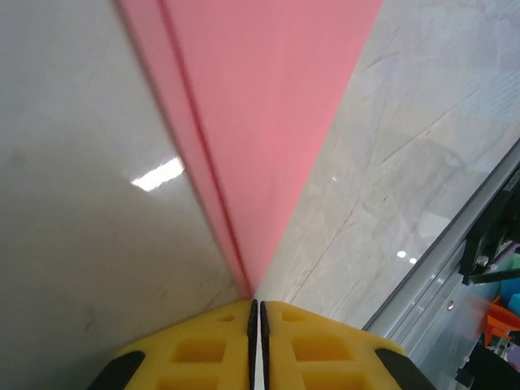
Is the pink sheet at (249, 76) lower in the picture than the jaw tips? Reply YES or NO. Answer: NO.
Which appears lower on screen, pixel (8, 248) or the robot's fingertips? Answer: The robot's fingertips.
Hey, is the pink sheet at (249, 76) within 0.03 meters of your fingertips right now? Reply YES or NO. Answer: NO.
